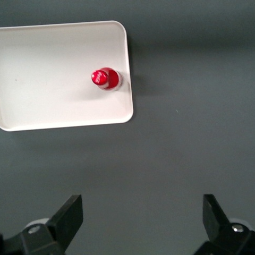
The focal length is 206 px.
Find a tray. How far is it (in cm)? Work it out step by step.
Position in the image: (45, 74)
Endpoints: (52, 24), (60, 127)
Span in pixels = √((60 - 52)² + (127 - 24)²) = 103 px
Actual span ≈ 27.0 cm
Distance = focal length · actual span / span in pixels = 206 · 27.0 / 103 = 54.0 cm
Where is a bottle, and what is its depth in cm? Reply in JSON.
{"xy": [105, 79], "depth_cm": 38.5}
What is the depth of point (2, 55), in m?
0.531
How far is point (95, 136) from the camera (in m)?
0.586
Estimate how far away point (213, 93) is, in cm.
58.3
